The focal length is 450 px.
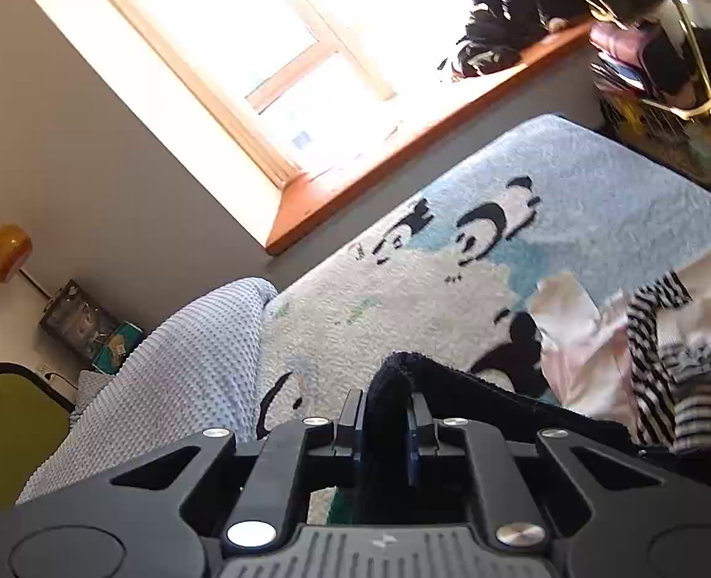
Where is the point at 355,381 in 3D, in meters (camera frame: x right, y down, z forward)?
(-0.001, 0.166, 0.817)

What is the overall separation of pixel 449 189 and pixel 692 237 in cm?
64.8

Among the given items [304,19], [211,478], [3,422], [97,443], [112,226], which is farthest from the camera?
[304,19]

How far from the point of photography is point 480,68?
1561mm

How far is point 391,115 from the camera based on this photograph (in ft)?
6.532

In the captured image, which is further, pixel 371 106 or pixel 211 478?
pixel 371 106

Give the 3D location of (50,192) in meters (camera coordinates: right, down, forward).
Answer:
(-1.275, -0.403, 1.569)

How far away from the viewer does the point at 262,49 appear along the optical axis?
7.077ft

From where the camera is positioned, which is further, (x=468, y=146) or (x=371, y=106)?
(x=371, y=106)

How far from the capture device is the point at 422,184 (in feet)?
5.341

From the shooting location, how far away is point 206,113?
6.797 ft

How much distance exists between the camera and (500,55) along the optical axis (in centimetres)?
148.4

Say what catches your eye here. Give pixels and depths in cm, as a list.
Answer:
- bed cover [617,214]: 64.1 cm
- orange-brown sill [403,153]: 158.9 cm
- light blue waffle blanket [189,348]: 110.1 cm

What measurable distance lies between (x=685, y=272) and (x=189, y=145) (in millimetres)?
1756

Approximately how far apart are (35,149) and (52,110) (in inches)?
7.22

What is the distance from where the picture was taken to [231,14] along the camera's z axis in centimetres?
204.0

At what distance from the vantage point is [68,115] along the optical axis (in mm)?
1431

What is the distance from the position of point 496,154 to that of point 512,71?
2.080ft
